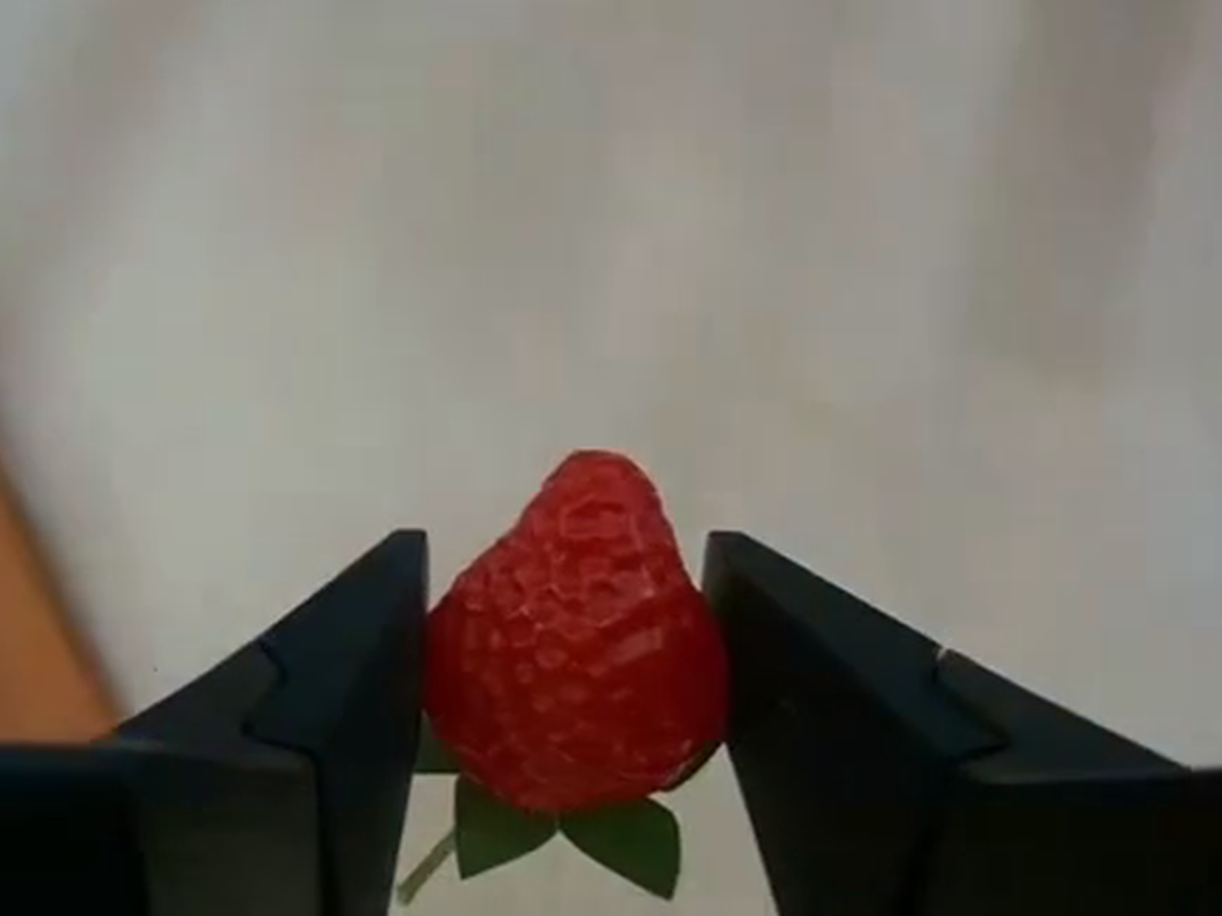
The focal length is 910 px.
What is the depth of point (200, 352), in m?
0.27
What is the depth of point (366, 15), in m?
0.30
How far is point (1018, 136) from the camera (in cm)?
26.8
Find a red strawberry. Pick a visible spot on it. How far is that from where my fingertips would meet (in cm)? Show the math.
Where the fingertips would meet: pixel (563, 581), depth ~ 11.0 cm
Red strawberry: pixel (577, 644), depth ~ 8.9 cm
Forward = object depth - fingertip depth = 8.9 - 11.0 = -2.1 cm
Right of the fingertips ~ -0.1 cm
Down from the fingertips ~ 0.3 cm
Distance = sqrt(forward**2 + right**2 + down**2) = sqrt((-2.1)**2 + (-0.1)**2 + 0.3**2) = 2.1 cm
